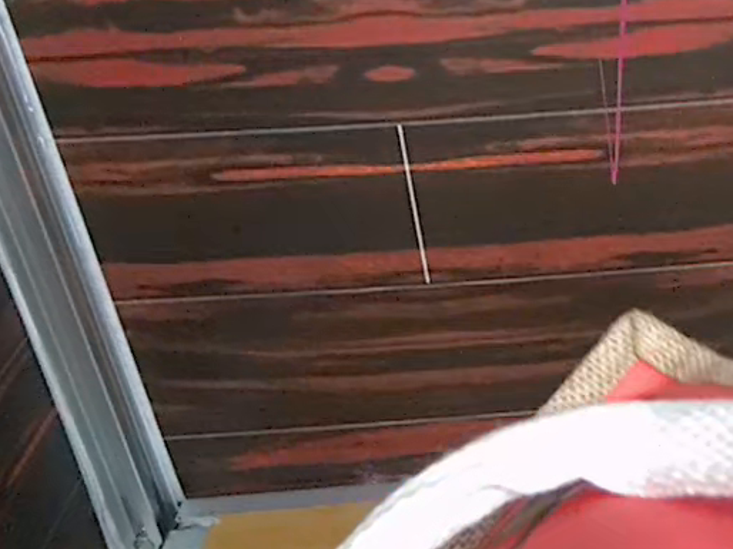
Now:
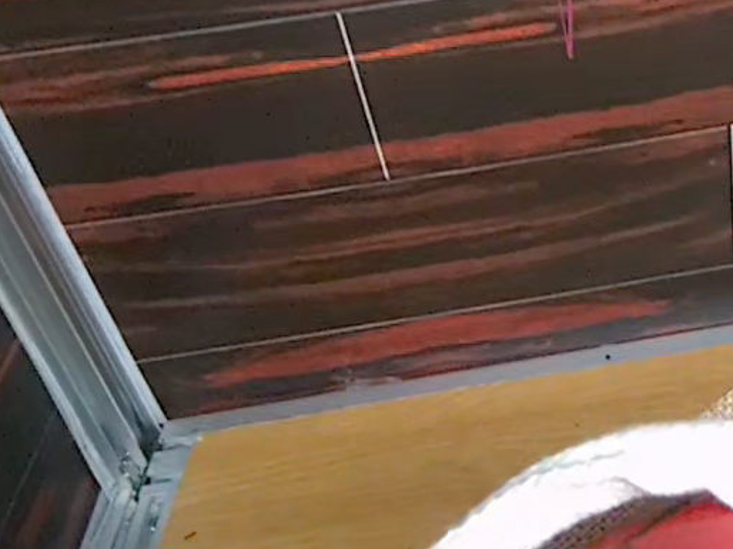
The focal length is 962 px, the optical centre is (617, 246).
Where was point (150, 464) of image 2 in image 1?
[165, 542]
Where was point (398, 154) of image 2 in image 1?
[441, 260]
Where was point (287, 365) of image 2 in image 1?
[309, 455]
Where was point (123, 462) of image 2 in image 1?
[138, 538]
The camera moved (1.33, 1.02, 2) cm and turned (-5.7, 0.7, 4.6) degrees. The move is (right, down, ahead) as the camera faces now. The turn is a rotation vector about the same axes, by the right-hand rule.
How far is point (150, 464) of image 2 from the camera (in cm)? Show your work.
Match in image 1: (165, 542)
Lens distortion: small, but non-square pixels can throw off triangulation
Depth by eye: about 67.6 cm
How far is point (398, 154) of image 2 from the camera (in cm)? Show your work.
Match in image 1: (441, 260)
Lens distortion: small
Without the rotation = (441, 260) rotated by (5.7, -0.7, -4.6) degrees = (426, 179)
Disparity in x = 426 - 398 = 28 px
Pixels from centre = 426 - 617 = -191 px
Depth = (focal length * move right - pixels from centre * move ahead) / disparity = (962 * 1.33 - (-191) * 2) / 28 = (1279.46 - (-382)) / 28 = 1661.46 / 28 = 59.3 cm
